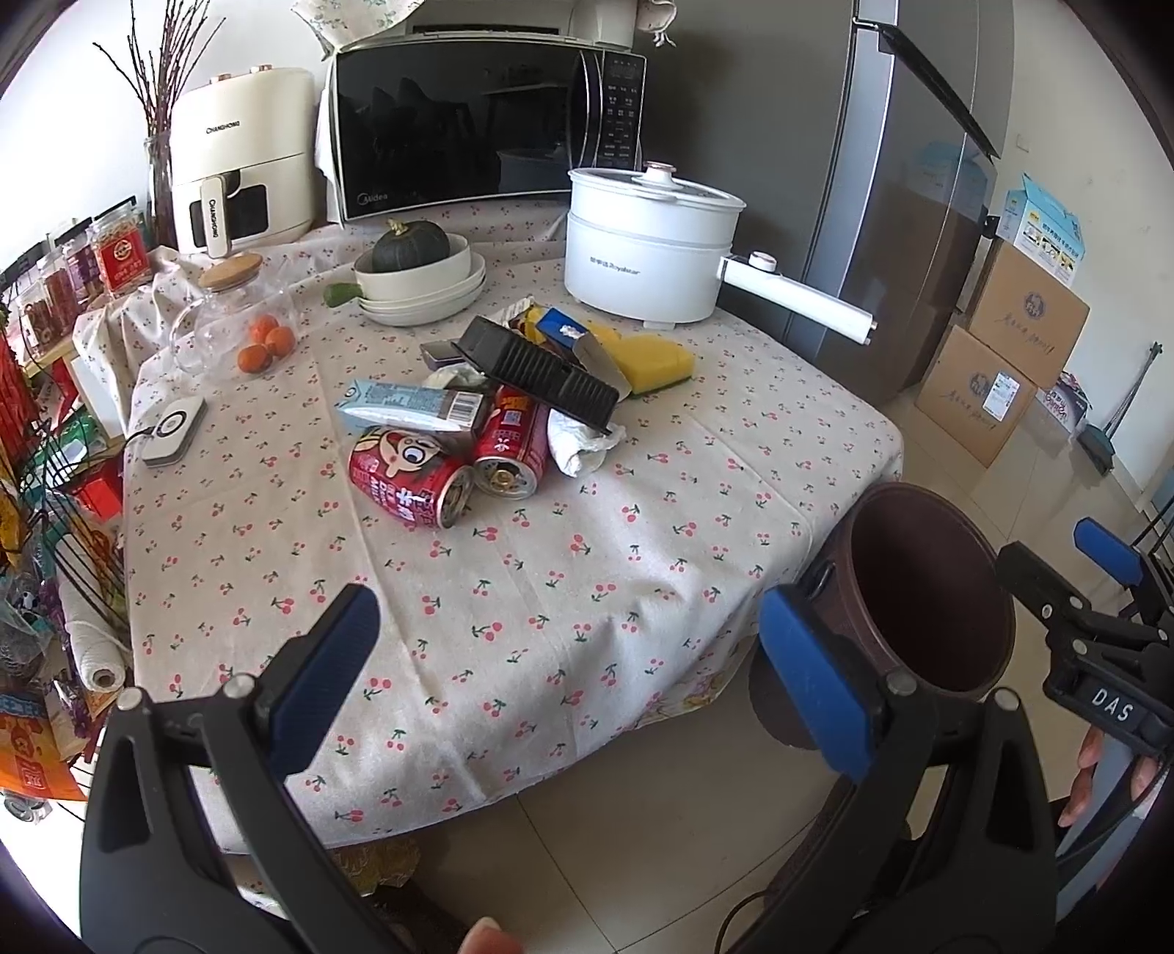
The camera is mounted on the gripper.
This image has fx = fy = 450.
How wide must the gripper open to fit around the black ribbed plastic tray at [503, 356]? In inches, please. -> 1.3 inches
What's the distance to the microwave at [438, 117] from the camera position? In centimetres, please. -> 44.3 centimetres
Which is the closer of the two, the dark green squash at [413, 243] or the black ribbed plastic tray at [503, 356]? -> The black ribbed plastic tray
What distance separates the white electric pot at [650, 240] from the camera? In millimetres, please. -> 468 millimetres
